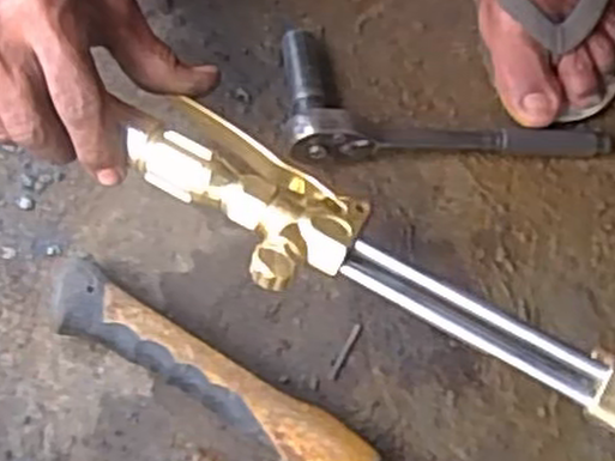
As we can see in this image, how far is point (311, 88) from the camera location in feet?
1.73

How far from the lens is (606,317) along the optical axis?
1.765 feet

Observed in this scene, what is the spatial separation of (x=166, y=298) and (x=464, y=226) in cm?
17.7

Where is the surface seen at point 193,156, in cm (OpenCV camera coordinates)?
(-5.0, -3.3, 39.9)

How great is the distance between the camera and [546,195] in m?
0.56

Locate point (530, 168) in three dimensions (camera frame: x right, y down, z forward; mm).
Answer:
(129, -37, 565)

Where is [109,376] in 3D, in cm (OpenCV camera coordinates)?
(-10.2, 7.5, 46.6)

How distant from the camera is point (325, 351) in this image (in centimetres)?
49.8

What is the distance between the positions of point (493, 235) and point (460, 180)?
3.7 cm

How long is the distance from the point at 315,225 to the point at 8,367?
18.4 cm

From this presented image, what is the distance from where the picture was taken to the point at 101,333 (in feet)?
1.47

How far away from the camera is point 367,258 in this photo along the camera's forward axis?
1.290 feet

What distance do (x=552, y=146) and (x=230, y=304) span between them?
0.709ft

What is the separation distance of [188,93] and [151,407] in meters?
0.16

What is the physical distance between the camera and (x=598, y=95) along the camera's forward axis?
1.873 feet

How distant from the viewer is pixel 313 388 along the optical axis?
489 millimetres

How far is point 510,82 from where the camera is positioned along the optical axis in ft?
1.83
